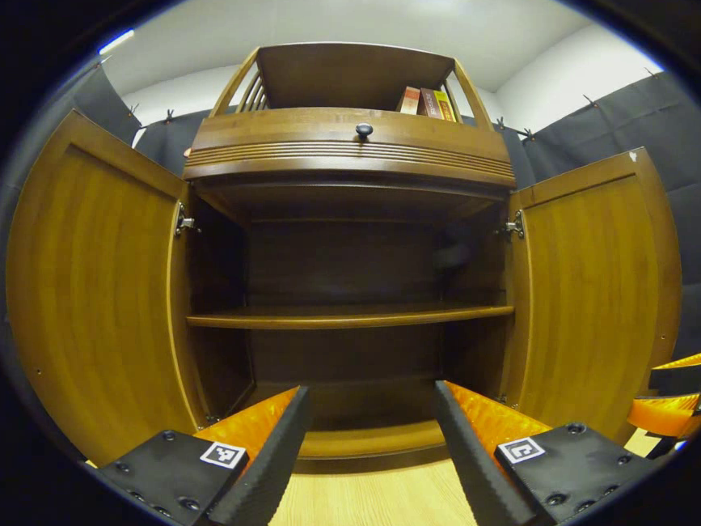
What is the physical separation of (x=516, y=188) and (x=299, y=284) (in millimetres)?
588

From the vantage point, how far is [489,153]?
1.311ft

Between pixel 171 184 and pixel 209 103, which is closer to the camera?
pixel 171 184

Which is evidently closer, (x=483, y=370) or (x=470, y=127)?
(x=470, y=127)

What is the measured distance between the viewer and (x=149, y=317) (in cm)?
26.0

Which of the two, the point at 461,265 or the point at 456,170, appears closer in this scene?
the point at 456,170

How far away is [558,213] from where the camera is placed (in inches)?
11.23

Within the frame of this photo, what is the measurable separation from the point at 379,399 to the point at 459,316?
397 mm

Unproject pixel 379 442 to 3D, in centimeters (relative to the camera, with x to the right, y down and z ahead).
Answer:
(5.1, 40.2, 39.4)

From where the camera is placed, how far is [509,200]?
1.291 ft

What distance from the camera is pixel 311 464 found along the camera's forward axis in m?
0.340

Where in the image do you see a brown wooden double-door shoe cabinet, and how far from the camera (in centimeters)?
(347,163), 36.9 centimeters

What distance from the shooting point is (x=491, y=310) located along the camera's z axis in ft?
1.245

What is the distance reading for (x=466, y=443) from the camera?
2.91 inches

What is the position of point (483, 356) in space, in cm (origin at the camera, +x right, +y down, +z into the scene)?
(29.2, 23.4, 48.2)

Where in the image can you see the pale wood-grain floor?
(376, 511)

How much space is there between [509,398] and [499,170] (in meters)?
0.488

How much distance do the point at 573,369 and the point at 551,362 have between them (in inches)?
1.94

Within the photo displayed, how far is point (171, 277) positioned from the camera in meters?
0.317
